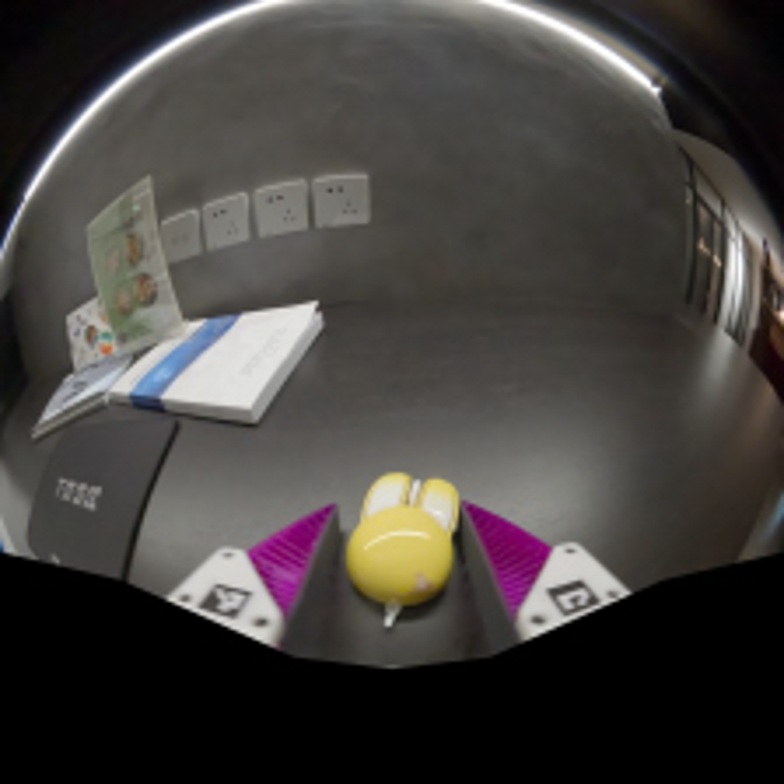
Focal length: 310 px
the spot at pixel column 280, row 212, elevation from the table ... 18.5 centimeters
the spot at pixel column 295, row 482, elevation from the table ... 0.0 centimeters
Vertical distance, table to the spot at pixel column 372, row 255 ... 9.0 centimeters
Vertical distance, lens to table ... 18.9 centimeters
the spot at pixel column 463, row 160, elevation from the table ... 26.8 centimeters
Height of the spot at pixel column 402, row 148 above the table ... 28.4 centimeters
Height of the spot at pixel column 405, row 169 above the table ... 24.3 centimeters
